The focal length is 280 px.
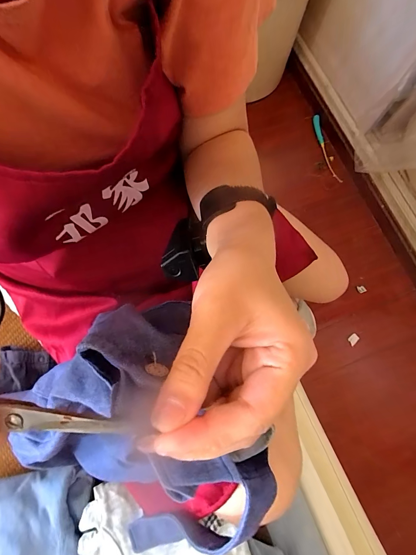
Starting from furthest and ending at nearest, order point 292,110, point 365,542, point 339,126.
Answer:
point 292,110, point 339,126, point 365,542

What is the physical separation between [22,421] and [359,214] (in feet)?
3.777

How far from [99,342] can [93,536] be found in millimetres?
345

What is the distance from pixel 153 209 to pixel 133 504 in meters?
0.356

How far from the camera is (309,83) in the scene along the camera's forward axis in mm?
1081

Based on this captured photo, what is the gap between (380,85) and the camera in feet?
2.698

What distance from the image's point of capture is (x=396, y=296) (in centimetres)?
100.5

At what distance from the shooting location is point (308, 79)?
107.5 centimetres

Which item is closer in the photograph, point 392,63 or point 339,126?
point 392,63

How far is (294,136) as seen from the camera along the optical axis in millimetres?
1170

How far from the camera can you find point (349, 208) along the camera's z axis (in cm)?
105.0

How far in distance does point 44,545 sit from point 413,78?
3.780 feet

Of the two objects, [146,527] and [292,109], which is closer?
[146,527]

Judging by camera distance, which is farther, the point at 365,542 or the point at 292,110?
the point at 292,110

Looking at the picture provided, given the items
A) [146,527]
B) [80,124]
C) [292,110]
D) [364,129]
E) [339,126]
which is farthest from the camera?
[292,110]

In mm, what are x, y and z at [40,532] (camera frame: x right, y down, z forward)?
(-201, 305, 337)

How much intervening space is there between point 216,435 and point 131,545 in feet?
1.120

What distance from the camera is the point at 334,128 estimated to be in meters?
1.048

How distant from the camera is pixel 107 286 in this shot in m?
0.361

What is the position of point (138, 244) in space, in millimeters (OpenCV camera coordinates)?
(-85, -41, 344)

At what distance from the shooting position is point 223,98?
0.826 feet

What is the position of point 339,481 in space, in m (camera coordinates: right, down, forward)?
(0.253, 0.395, 0.543)

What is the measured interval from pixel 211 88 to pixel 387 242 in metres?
0.961
